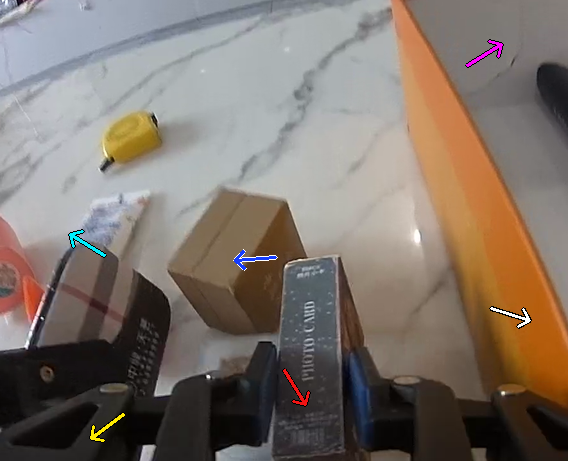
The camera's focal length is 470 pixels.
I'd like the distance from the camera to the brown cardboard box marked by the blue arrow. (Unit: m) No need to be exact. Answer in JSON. {"estimate_m": 0.23}
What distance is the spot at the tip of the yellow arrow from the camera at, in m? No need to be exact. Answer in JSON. {"estimate_m": 0.07}
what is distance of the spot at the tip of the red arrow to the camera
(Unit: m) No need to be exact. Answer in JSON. {"estimate_m": 0.12}
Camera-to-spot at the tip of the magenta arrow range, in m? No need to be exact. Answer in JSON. {"estimate_m": 0.31}
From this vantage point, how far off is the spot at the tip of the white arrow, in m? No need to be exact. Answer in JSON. {"estimate_m": 0.13}
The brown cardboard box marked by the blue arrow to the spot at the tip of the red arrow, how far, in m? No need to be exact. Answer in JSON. {"estimate_m": 0.12}
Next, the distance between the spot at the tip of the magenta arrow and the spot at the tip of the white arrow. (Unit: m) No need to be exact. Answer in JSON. {"estimate_m": 0.26}
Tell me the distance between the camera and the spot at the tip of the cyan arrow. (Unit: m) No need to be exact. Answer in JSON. {"estimate_m": 0.38}
